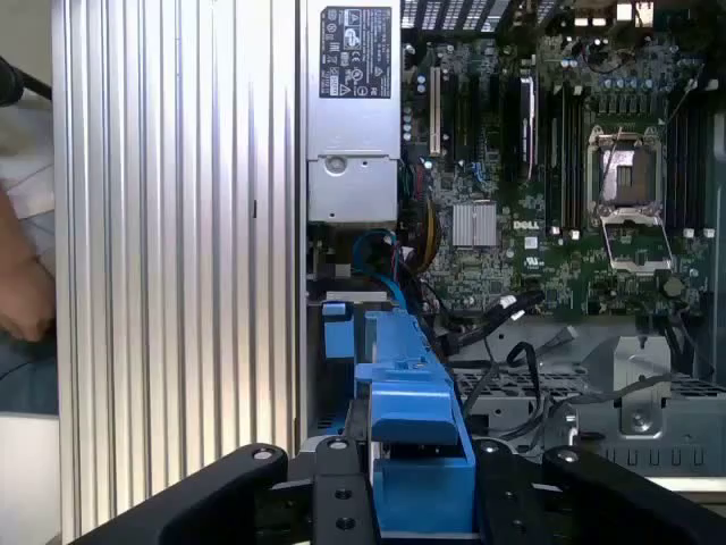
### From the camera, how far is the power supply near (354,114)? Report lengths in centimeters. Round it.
Approx. 31 centimeters

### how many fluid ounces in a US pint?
There are 16 US fluid ounces in a US pint.

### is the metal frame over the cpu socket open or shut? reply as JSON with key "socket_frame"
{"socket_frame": "open"}

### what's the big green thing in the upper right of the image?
It's a computer motherboard.

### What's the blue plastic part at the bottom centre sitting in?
It's inside an opened metal computer case.

